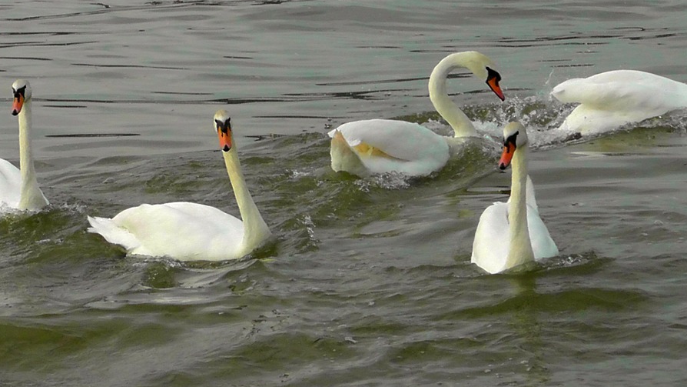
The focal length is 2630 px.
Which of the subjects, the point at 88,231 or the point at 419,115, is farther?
the point at 419,115

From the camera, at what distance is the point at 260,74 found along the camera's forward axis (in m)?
25.9

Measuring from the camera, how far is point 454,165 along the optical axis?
1987 cm

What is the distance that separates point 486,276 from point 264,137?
7.11 metres

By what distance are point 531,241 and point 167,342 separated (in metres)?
2.40

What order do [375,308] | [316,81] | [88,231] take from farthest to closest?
[316,81], [88,231], [375,308]

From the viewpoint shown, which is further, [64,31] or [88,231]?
[64,31]

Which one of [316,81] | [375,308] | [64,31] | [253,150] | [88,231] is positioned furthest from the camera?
[64,31]

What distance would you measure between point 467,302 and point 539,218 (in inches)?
62.0

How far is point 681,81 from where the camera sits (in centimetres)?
2423

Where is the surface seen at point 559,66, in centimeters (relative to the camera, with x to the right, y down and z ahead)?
(206, -121, 2512)

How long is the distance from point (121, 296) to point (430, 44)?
44.4 feet

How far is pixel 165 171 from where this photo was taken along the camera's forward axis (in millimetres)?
19559

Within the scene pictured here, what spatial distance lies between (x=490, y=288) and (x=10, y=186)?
5175mm

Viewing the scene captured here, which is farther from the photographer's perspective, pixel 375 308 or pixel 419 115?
pixel 419 115

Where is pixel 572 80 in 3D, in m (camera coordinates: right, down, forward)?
(1.79, -0.88, 20.57)

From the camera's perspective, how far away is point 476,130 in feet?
70.6

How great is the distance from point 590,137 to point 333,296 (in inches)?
283

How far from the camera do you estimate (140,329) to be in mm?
13532

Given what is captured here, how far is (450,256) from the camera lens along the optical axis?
15.3 metres

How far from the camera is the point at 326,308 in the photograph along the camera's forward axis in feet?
44.8

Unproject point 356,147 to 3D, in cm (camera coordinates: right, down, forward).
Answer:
(9, -33, 1867)

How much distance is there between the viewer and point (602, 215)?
16.4m
